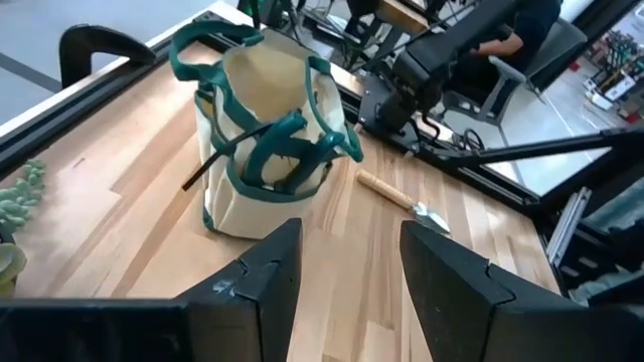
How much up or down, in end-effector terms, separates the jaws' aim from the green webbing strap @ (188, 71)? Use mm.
Up: 51 mm.
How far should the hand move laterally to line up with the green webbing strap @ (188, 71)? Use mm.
Left: 106 mm.
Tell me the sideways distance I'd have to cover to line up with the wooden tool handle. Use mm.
Right: 53 mm.
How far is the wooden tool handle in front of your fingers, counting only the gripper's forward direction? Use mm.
363 mm.
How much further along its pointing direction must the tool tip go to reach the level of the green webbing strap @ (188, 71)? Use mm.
145 mm.
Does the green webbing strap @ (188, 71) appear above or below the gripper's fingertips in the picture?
Above.
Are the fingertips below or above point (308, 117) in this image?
Below.
